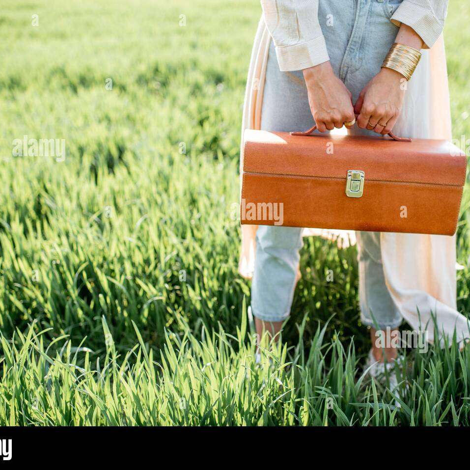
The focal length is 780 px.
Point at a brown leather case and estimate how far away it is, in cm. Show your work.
Pixel: (358, 174)
Endpoints: (243, 178), (461, 189)
Apparent size = √((461 − 243)² + (189 − 178)²) = 218 px
Physical size ≈ 37.3 cm
Distance = focal length × physical size ÷ apparent size = 780 × 37.3 ÷ 218 = 133.5 cm
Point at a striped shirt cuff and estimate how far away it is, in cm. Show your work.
Pixel: (302, 55)
Endpoints: (277, 61), (327, 48)
Apparent size = √((327 − 277)² + (61 − 48)²) = 52 px
Physical size ≈ 8.6 cm
Distance = focal length × physical size ÷ apparent size = 780 × 8.6 ÷ 52 = 129.0 cm
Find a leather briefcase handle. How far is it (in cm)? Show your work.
Pixel: (314, 129)
Endpoints: (290, 133), (411, 139)
Apparent size = √((411 − 290)² + (139 − 133)²) = 121 px
Physical size ≈ 21.1 cm
Distance = focal length × physical size ÷ apparent size = 780 × 21.1 ÷ 121 = 136.0 cm
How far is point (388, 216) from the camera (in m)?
1.35
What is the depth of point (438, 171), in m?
1.31
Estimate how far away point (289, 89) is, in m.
1.41
